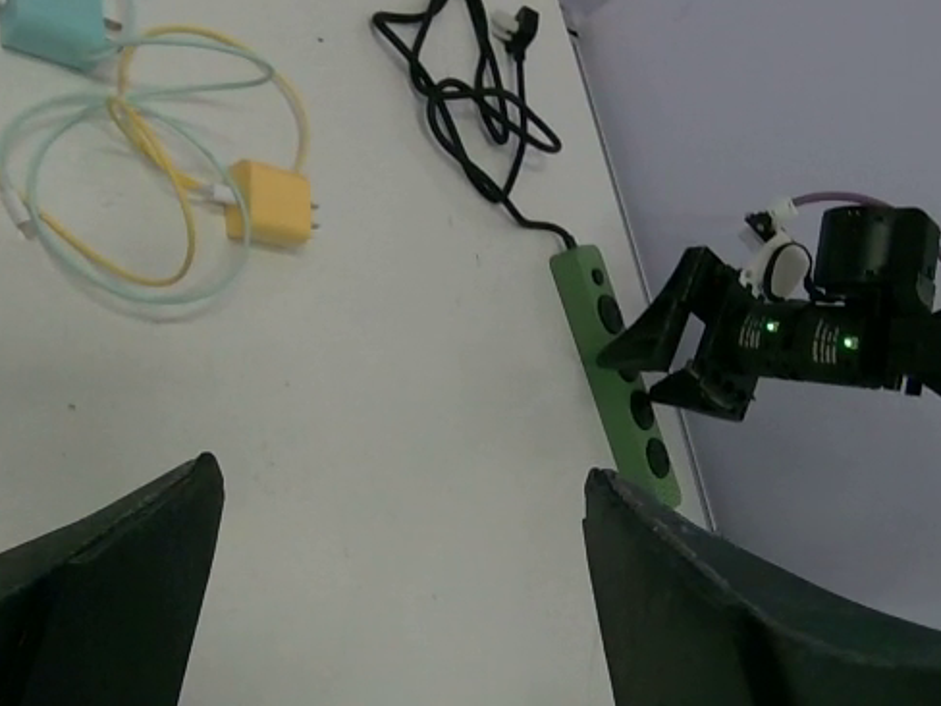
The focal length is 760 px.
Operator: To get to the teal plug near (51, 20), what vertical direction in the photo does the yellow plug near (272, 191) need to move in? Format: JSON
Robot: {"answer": "up"}
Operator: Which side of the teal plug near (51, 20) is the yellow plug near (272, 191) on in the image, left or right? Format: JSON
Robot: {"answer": "right"}
